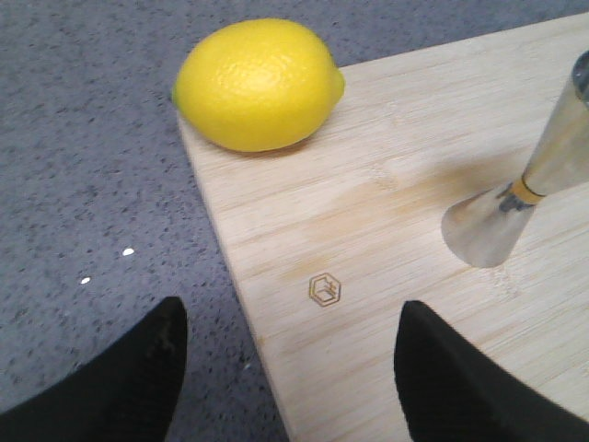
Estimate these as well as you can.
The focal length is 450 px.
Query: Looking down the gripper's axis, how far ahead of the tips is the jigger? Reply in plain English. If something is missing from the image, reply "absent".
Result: 10.2 cm from the fingertips.
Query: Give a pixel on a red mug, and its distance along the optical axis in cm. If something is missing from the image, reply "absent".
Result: absent
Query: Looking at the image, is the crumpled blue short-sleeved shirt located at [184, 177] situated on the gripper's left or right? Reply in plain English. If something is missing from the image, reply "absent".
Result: absent
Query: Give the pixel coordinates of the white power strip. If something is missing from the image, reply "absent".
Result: absent
